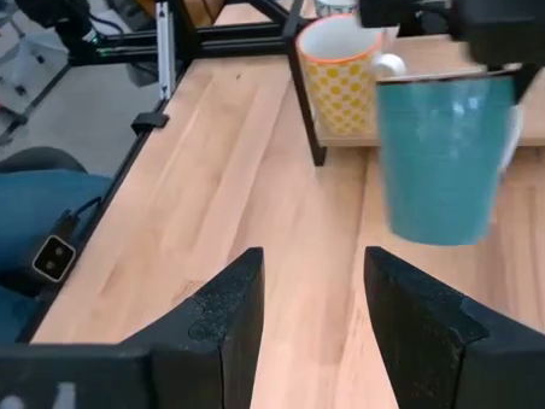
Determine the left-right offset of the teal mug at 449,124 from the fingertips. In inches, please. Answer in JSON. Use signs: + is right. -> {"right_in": 3.8}
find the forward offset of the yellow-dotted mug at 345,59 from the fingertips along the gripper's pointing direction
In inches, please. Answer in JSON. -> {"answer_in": 11.1}
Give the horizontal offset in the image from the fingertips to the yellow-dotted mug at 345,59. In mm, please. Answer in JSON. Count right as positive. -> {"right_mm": 47}
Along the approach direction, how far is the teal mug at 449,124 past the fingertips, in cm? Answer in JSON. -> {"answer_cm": 15.9}
